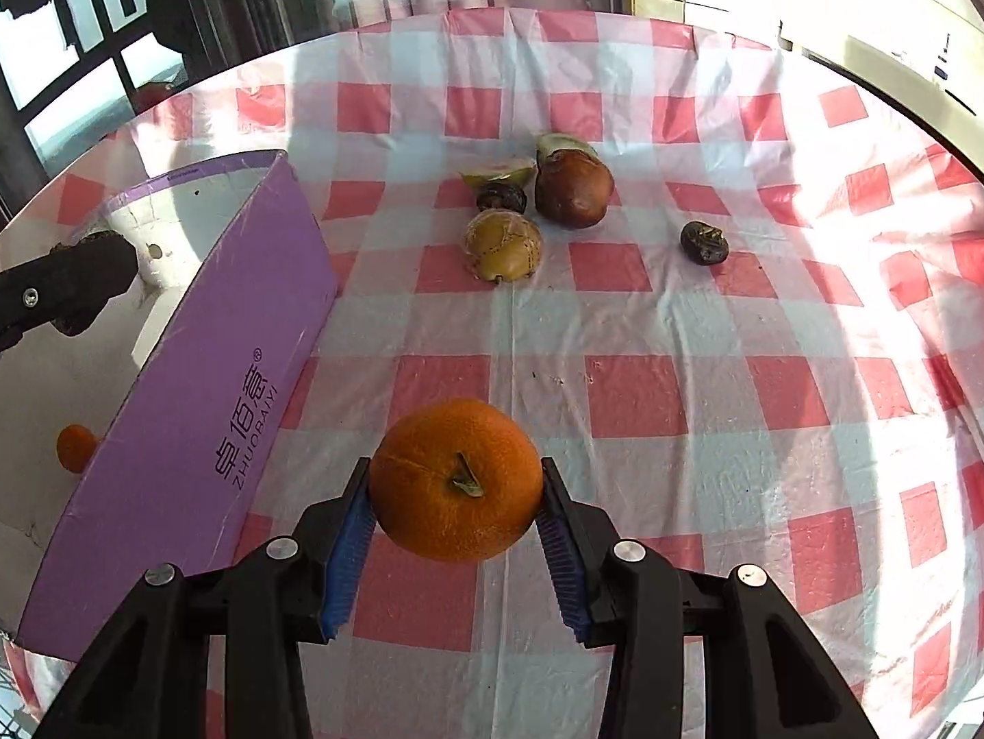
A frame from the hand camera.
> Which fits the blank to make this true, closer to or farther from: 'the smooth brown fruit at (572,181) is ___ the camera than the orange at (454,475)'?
farther from
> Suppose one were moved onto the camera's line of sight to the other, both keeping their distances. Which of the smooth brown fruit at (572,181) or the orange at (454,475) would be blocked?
the smooth brown fruit
